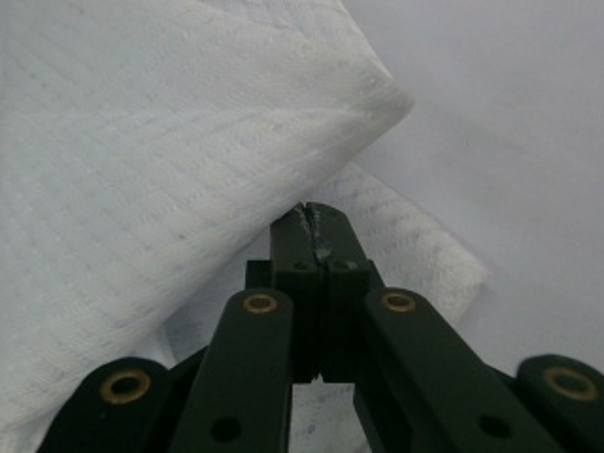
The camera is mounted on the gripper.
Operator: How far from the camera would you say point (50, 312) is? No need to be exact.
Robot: 9 cm.
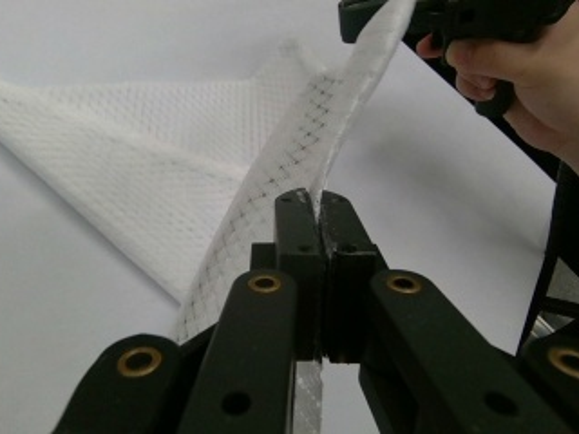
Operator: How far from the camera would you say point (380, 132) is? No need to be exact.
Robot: 37 cm.
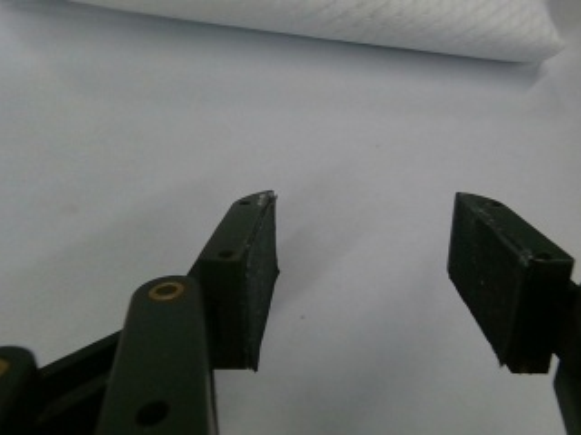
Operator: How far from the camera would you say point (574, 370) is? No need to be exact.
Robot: 6 cm.
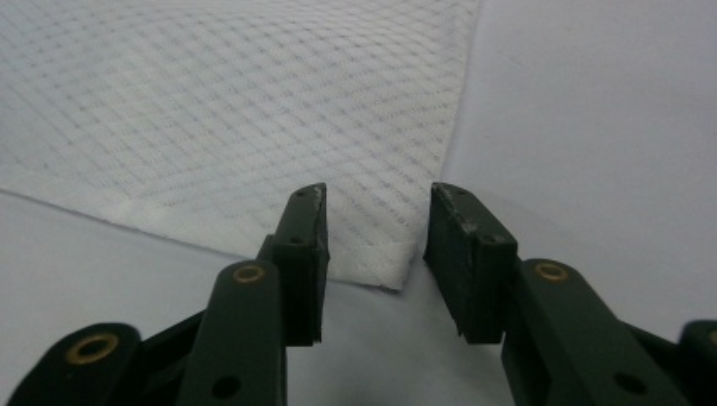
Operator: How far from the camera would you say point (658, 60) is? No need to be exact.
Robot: 13 cm.
